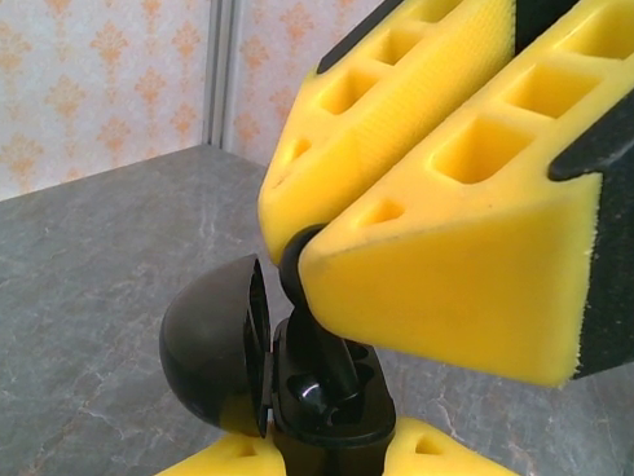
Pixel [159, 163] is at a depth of 30.6 in.
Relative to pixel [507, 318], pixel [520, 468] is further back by 12.7 in.
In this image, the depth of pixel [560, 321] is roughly 2.5 in.
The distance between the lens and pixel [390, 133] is 3.4 in.
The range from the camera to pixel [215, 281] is 3.4 in.
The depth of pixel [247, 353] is 2.9 in.
